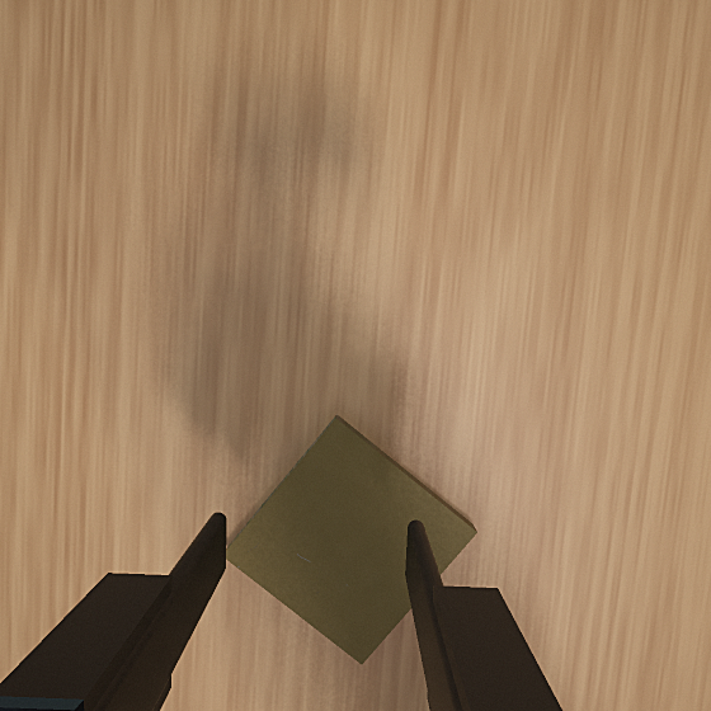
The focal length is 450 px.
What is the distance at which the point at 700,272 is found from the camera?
0.204 meters

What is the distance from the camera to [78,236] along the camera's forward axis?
0.672ft

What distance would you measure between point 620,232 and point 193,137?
19.7 cm

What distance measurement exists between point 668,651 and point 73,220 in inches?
13.72

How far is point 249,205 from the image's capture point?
0.666 feet

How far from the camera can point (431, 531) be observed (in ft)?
0.674

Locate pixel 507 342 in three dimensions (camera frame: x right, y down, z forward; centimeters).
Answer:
(7.0, -0.6, 20.7)

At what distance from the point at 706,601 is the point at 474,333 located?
0.565 ft

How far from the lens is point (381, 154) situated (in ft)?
0.659

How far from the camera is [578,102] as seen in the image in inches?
7.81

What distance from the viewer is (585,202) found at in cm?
20.2

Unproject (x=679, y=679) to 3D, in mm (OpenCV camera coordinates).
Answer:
(159, 159, 219)

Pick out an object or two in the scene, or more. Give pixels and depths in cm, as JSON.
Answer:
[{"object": "tile", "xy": [345, 538], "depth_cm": 20.6}]

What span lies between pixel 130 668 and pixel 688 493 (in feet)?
0.777

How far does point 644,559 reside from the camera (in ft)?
0.704
